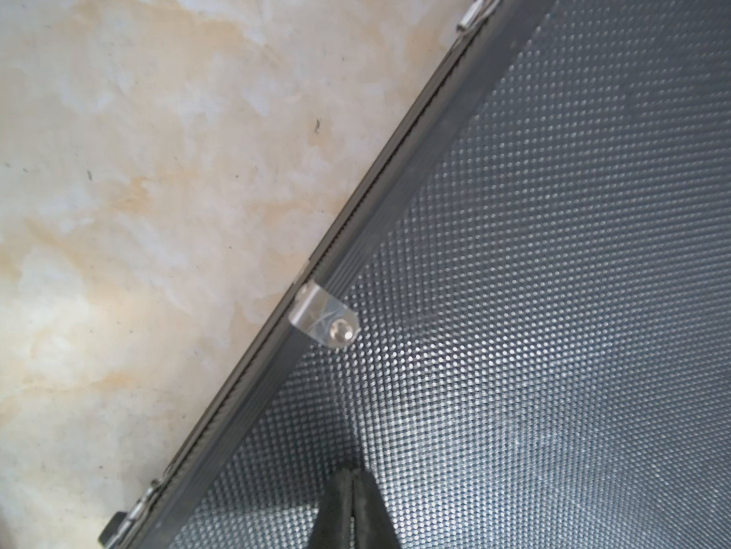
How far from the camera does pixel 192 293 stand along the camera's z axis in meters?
0.125

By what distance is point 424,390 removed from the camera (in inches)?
4.10

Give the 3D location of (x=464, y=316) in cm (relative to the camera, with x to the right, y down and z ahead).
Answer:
(2.9, 1.2, 10.0)

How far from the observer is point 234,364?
13.5 centimetres

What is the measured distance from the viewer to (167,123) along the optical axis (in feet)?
0.367

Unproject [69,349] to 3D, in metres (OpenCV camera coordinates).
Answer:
(-0.118, 0.028, 0.118)

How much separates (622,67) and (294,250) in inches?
4.40

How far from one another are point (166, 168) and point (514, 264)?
12.2 cm

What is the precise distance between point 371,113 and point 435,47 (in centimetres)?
3.3

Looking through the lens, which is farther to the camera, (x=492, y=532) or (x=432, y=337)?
(x=492, y=532)

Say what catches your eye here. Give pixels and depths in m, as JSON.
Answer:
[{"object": "black case", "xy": [571, 291], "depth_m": 0.105}]

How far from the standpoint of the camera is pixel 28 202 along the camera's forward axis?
0.106 metres

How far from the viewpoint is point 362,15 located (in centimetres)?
12.0

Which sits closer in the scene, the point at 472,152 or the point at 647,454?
the point at 472,152

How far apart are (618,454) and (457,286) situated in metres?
0.093

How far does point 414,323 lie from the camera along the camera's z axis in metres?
0.097

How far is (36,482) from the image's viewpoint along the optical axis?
124 mm

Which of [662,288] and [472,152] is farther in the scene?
[662,288]
